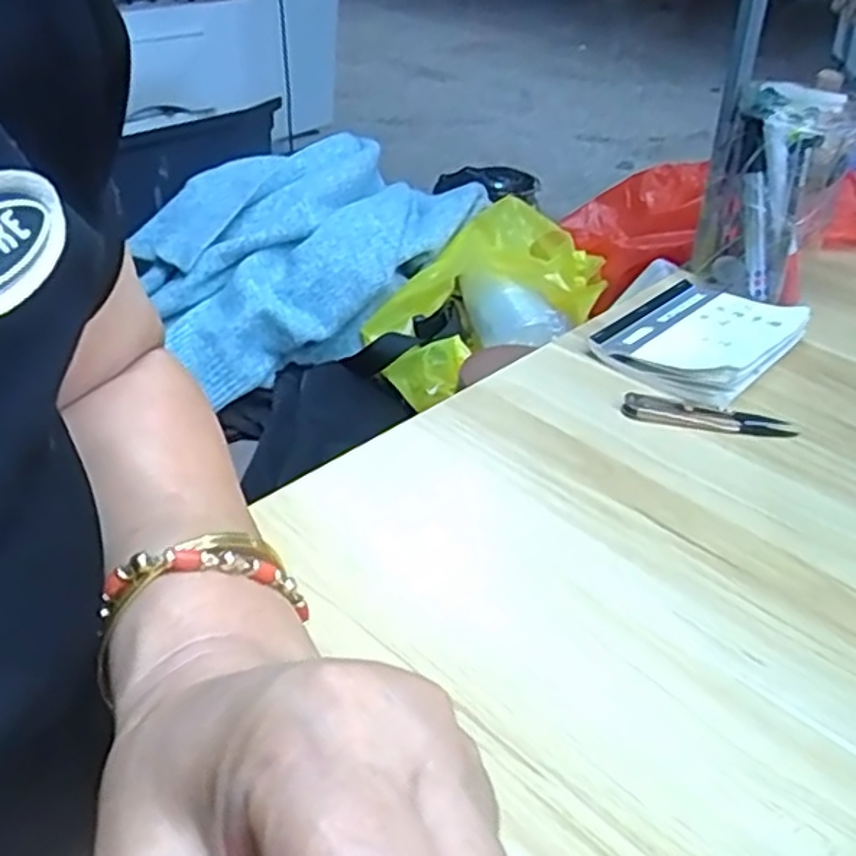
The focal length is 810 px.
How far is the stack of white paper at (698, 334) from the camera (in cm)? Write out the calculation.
Endpoints: (588, 346), (808, 309)
Actual span: about 15.6 cm
Span in pixels = sqrt((808 - 588)^2 + (346 - 309)^2) = 223 px
Depth = focal length * actual span / span in pixels = 810 * 15.6 / 223 = 56.7 cm
